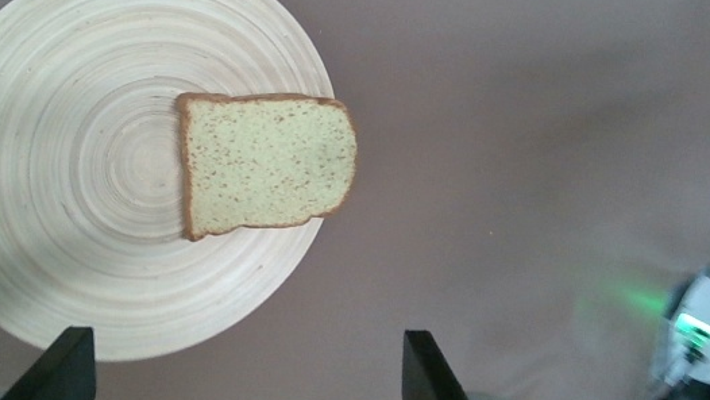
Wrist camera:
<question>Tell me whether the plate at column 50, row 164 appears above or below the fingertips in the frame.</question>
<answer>above</answer>
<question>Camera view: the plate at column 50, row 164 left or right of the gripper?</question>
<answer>left</answer>
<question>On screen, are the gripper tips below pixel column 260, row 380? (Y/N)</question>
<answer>N</answer>
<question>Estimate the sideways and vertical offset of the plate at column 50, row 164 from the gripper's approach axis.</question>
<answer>15.3 centimetres left, 2.9 centimetres up</answer>
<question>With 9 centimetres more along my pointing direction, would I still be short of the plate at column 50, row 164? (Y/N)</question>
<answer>Y</answer>
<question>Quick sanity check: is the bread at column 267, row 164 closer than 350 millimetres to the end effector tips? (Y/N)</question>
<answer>Y</answer>
